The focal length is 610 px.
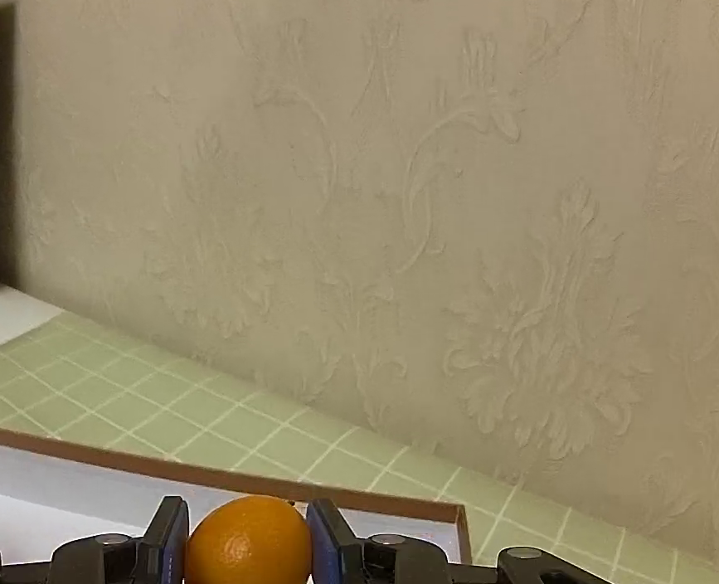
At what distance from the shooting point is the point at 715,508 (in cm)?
33.1

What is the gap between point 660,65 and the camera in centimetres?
29.7

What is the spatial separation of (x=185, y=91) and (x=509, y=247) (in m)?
0.265

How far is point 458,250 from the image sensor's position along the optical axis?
15.03 inches

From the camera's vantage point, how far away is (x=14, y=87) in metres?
0.538

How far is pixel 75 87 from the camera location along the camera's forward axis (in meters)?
0.498

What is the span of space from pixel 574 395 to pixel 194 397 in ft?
0.836

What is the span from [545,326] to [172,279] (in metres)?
0.300

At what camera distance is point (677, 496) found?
34.3 cm

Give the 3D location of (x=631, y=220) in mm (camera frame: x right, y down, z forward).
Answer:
(155, -43, 327)

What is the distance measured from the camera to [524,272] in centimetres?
36.5

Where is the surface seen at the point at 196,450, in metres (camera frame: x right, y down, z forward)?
(-0.100, 0.097, 0.365)

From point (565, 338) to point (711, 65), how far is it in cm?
18.4

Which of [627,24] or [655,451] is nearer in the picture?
[627,24]

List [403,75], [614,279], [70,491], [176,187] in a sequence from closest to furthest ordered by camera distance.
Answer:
1. [70,491]
2. [614,279]
3. [403,75]
4. [176,187]

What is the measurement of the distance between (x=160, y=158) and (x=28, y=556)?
323 mm

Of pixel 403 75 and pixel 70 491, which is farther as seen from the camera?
pixel 403 75

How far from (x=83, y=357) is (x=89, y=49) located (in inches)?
10.67

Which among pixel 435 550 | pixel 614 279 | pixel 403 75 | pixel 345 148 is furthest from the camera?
pixel 345 148

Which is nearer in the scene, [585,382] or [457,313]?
[585,382]

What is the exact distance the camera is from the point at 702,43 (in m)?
0.281

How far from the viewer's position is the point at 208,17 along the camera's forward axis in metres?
0.419

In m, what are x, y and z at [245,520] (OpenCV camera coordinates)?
(-0.023, 0.048, 0.123)
